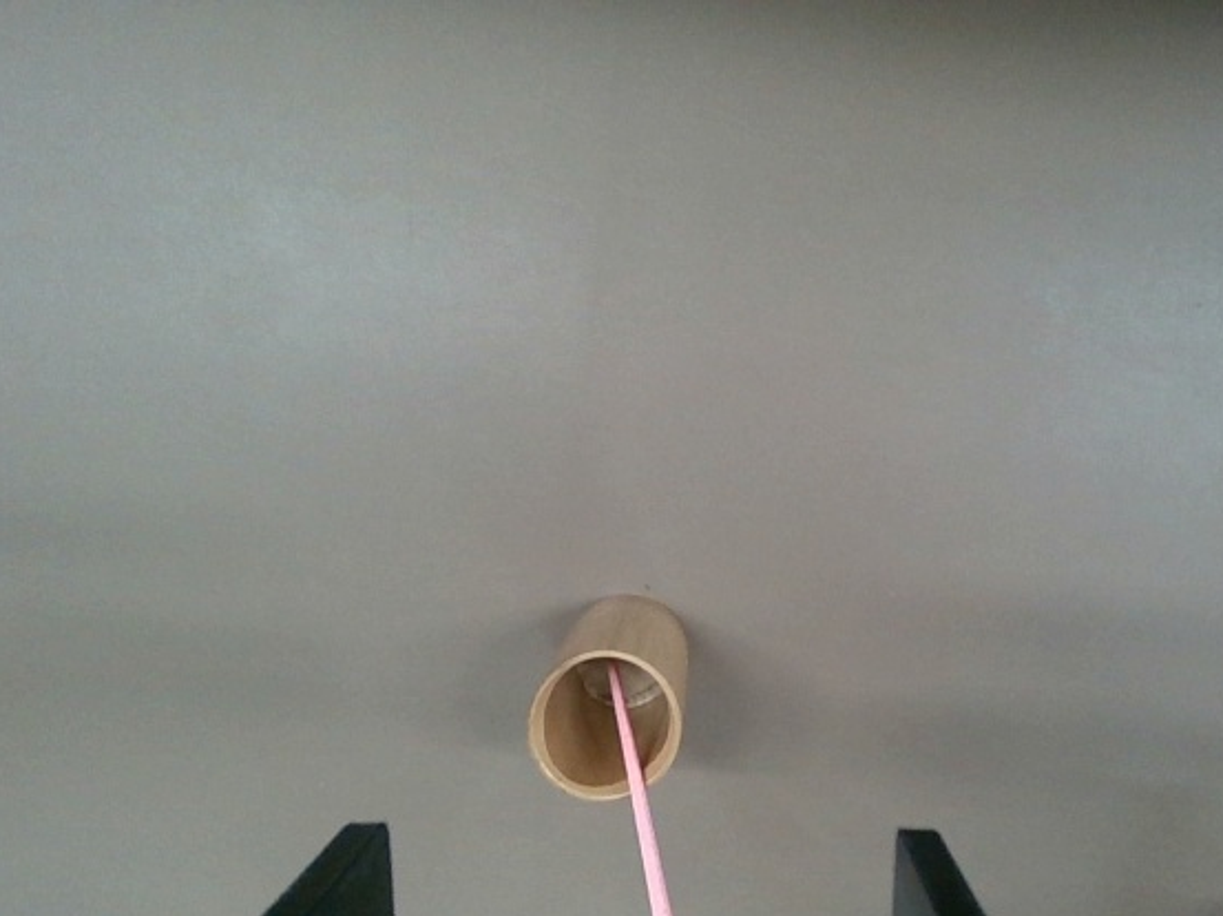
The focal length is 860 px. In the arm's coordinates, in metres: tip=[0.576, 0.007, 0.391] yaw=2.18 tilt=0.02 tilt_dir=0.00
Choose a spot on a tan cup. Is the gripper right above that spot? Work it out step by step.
Tan cup: pixel (573, 735)
Spot straight below the gripper: (694, 545)
Offset right in the image ~ -0.067 m
Offset up in the image ~ -0.094 m
Image right, in the arm's axes = (cos(yaw), sin(yaw)) = (cos(2.18), sin(2.18)) = (-0.572, 0.820)
Image up, in the arm's axes = (-sin(yaw), cos(yaw)) = (-0.820, -0.572)
Move = offset right * image right + offset up * image up = -0.067 * (-0.572, 0.820) + (-0.094) * (-0.820, -0.572) = (0.115, -0.001) m
Target = tip + move = (0.576, 0.007) + (0.115, -0.001) = (0.691, 0.006) m
Distance to move = sqrt(0.115**2 + (-0.001)**2) = 0.115 m
Lined up (within 0.02 m)? 0.115 >= 0.02, so no
